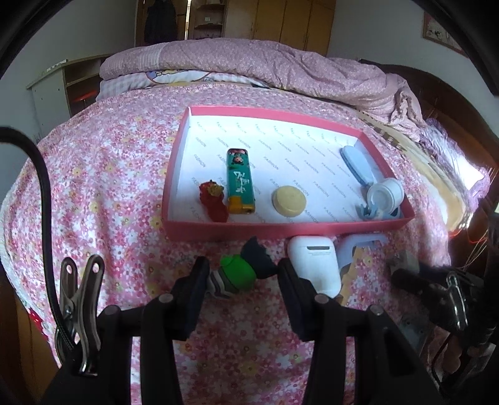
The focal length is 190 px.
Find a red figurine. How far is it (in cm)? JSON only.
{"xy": [210, 192], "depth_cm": 16.0}
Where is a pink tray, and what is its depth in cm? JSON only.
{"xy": [193, 231], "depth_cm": 13.6}
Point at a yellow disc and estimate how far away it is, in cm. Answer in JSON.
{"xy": [288, 200], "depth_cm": 17.1}
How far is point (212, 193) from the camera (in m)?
0.160
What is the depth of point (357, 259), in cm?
16.1
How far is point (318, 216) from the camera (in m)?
0.181
